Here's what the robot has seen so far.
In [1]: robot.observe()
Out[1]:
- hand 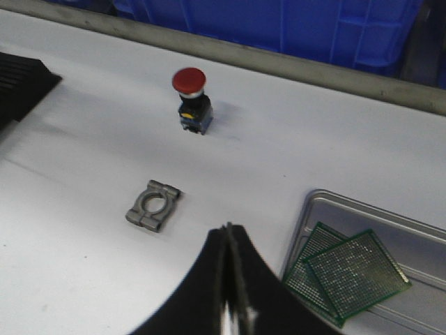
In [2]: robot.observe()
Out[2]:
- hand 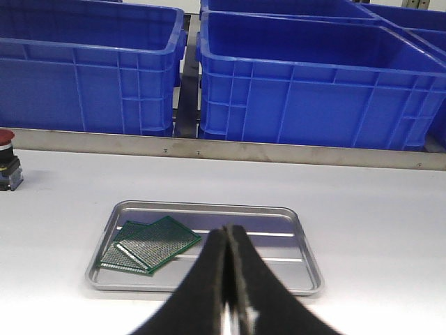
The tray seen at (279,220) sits 17.9 inches from the camera.
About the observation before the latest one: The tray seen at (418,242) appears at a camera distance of 13.2 inches.
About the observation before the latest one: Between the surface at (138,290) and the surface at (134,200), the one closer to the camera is the surface at (138,290).
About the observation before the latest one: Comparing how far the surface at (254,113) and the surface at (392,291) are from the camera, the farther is the surface at (254,113).
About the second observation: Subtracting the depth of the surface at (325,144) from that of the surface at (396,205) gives -3.9 inches.
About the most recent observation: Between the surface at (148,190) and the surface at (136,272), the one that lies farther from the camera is the surface at (148,190).
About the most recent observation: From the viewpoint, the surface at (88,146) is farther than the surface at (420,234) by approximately 5.2 inches.
